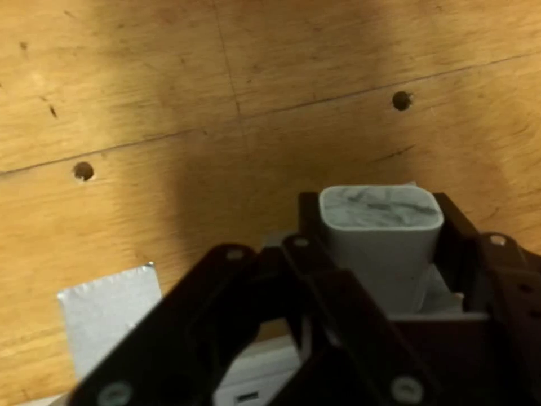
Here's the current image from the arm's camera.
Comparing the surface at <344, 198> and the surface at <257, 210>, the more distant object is the surface at <257, 210>.
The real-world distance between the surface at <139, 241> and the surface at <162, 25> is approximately 110 millimetres.
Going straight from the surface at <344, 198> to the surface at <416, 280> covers 42 millimetres.
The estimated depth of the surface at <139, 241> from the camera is 201 millimetres.
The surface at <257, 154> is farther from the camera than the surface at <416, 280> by 48 millimetres.
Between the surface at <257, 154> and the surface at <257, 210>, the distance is 27 millimetres.
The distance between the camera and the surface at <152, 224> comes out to 201 millimetres.
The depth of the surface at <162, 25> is 216 millimetres.
